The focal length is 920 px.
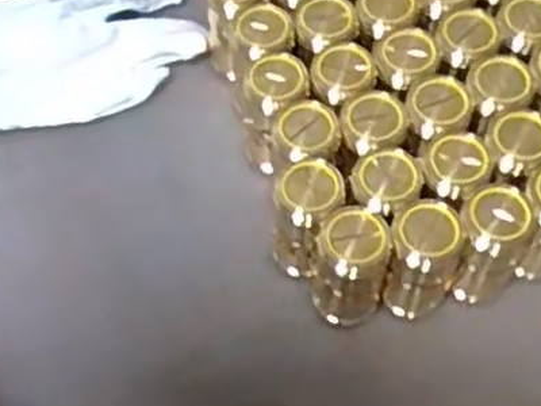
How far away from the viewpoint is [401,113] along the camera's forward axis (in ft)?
1.413

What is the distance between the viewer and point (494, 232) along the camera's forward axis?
404mm

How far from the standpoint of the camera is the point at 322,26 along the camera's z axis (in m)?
0.463

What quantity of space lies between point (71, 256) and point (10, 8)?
0.154 m

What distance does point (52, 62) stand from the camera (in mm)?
511

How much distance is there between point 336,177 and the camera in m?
0.416

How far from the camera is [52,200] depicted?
18.95 inches

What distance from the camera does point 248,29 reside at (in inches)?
18.19

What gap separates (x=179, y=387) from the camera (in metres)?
0.433

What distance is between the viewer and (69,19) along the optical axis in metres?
0.515

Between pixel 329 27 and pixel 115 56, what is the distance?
12.5 cm

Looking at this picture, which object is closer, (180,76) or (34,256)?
(34,256)

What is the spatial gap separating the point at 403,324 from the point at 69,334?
164 millimetres

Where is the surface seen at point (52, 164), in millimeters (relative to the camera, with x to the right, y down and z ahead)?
(-117, -21, 490)

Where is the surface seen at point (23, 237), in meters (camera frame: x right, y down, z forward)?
(-0.128, 0.018, 0.473)

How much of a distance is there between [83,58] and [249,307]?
17.2 cm

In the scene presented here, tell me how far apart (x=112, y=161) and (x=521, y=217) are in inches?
8.45

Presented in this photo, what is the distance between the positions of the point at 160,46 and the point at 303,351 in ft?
0.625

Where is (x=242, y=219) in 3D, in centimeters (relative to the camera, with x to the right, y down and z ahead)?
(-1.4, 0.9, 47.4)

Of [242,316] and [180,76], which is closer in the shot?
[242,316]
